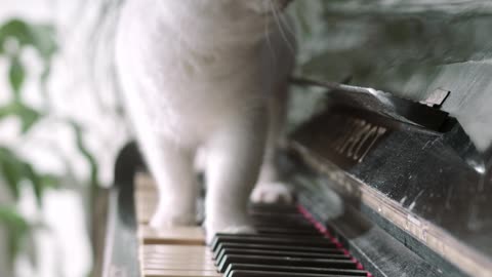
how long is the thing, the black piano key at (285, 262)
In cm, please.
9.0 centimeters
What's the distance from my viewpoint to the black piano key at (285, 262)? In cm, please.
78.4 centimeters
